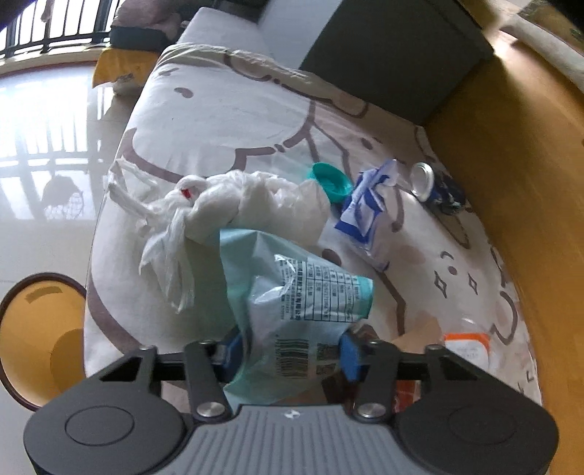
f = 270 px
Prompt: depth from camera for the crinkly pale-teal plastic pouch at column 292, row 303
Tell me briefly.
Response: 13.4 centimeters from the camera.

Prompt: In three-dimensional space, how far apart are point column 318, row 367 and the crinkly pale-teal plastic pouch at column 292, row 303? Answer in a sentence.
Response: The distance is about 3.9 centimeters.

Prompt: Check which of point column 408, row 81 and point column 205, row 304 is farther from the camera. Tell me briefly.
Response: Point column 408, row 81, I'd say.

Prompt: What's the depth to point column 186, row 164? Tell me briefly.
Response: Somewhere near 21.6 centimeters.

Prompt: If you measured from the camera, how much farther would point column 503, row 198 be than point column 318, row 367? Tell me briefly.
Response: Around 27.8 centimeters, I think.

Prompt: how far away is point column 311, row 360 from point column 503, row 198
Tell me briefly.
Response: About 53.8 centimeters.

